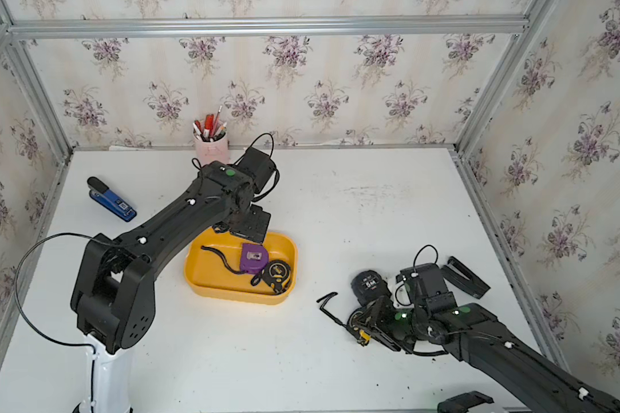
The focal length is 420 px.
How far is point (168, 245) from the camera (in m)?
0.54
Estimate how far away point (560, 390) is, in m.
0.47
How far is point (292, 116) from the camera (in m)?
1.20
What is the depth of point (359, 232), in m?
1.07
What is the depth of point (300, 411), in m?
0.80
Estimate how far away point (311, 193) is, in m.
1.13
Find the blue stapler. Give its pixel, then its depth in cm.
(102, 195), 108.2 cm
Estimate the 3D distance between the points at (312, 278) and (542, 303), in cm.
53.4
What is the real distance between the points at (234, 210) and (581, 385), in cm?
48.2
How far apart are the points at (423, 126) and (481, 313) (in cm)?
73.2
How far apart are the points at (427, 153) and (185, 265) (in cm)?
79.3
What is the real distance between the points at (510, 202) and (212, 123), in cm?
80.8
